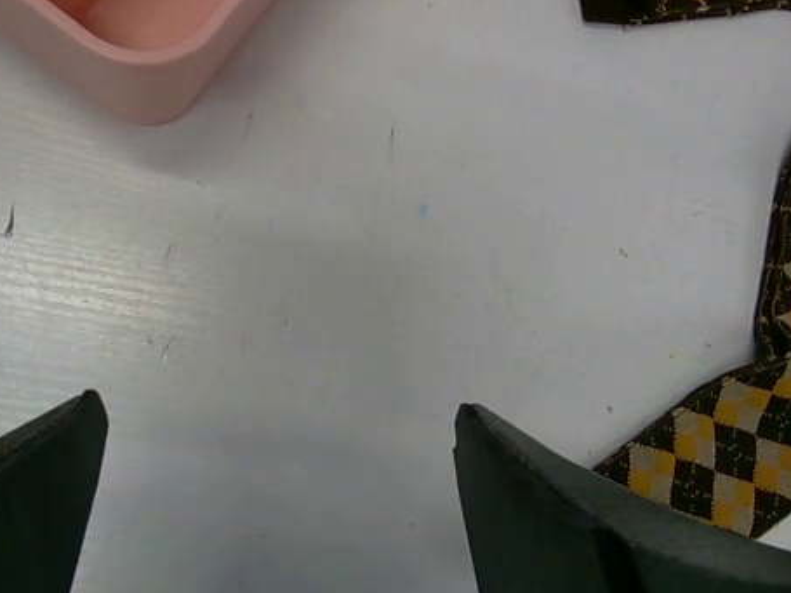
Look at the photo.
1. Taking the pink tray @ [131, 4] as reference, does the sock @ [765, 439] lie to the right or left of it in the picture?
right
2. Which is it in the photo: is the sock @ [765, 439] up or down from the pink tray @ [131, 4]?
down
